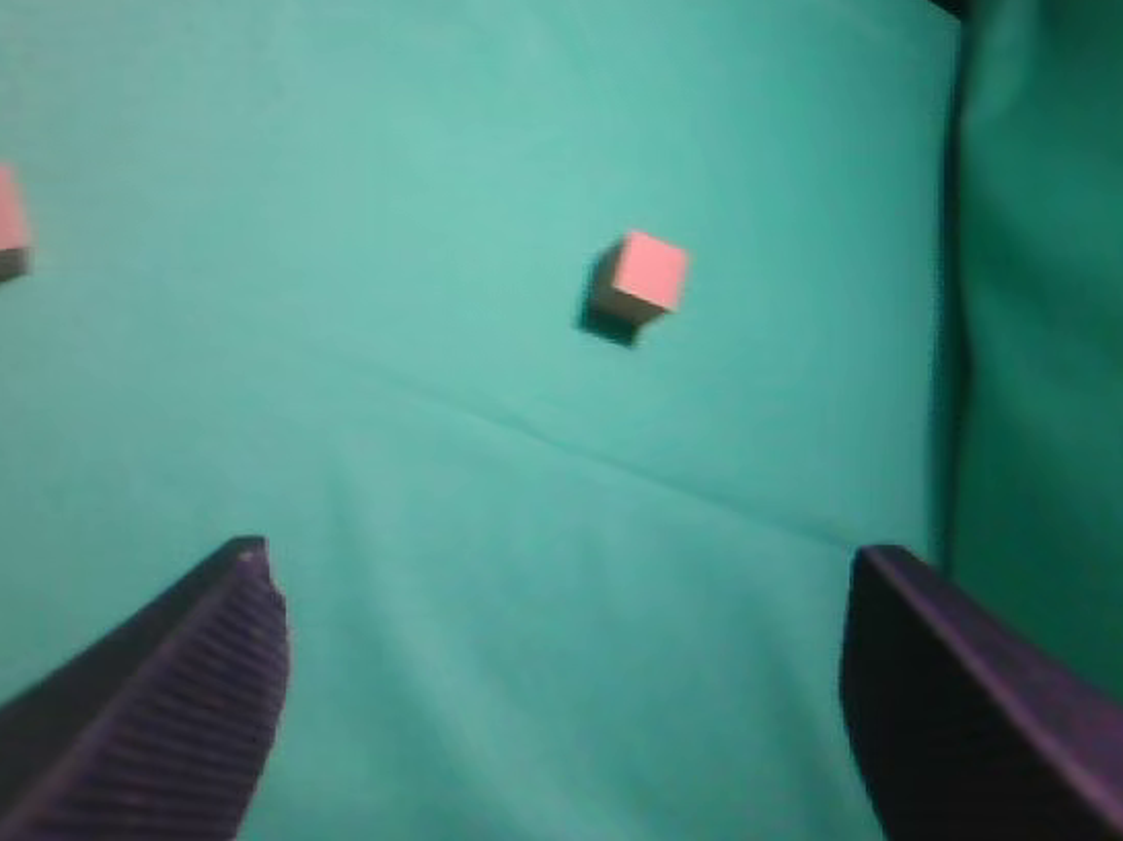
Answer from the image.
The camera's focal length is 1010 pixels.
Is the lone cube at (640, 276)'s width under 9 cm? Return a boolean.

true

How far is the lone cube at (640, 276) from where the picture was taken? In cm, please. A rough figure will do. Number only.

45

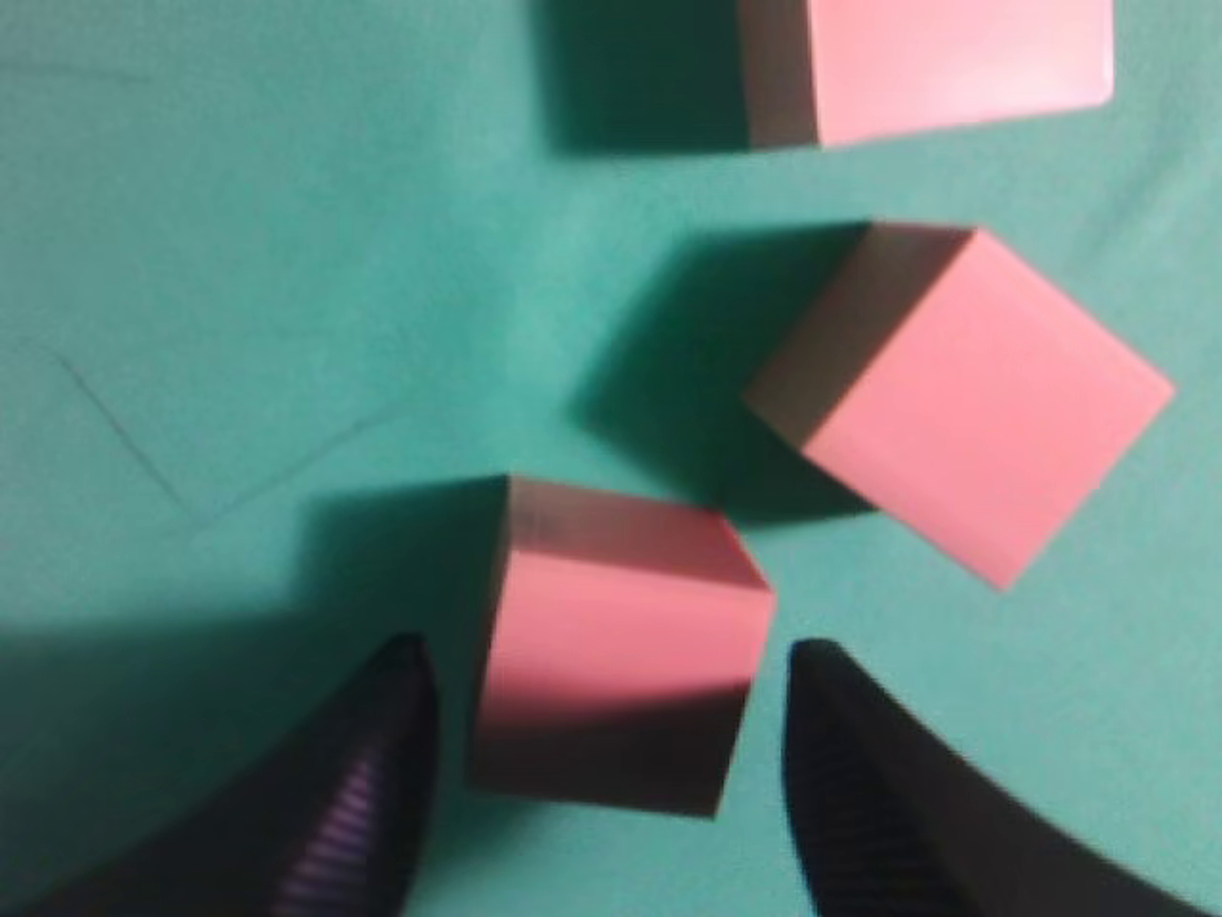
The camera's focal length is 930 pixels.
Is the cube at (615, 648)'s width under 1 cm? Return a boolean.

false

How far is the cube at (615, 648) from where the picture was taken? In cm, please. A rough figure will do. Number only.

10

